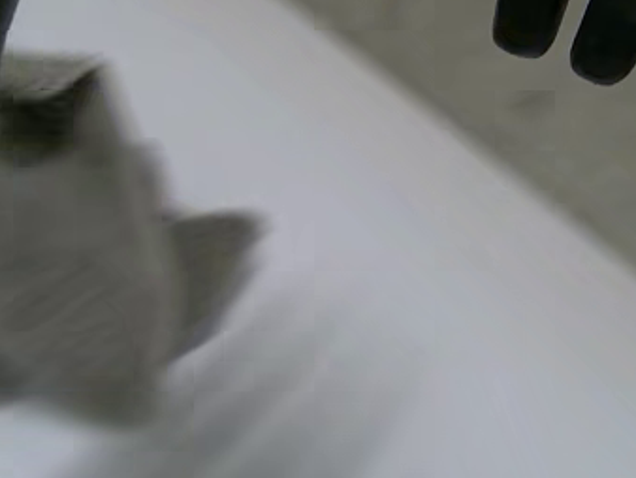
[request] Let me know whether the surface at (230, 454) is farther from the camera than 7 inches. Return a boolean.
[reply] True
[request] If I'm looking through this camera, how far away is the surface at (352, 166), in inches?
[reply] That's 23.3 inches.
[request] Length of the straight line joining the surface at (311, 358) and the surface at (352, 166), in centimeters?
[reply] They're about 22.1 centimeters apart.
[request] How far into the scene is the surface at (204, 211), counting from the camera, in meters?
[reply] It's 0.467 meters away.
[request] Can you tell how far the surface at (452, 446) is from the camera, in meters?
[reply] Somewhere near 0.411 meters.
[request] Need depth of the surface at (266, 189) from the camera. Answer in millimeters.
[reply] 515 millimeters from the camera.
